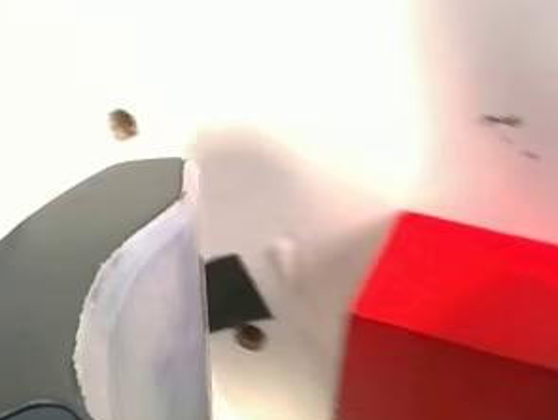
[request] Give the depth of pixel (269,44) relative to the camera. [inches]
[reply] Roughly 6.1 inches
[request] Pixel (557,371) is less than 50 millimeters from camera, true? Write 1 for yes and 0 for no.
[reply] 0
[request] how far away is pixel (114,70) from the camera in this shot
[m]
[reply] Roughly 0.171 meters
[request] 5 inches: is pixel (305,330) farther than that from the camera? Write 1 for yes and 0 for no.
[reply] 1
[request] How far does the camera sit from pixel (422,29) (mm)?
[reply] Roughly 143 millimeters
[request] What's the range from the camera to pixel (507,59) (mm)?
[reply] Roughly 141 millimeters
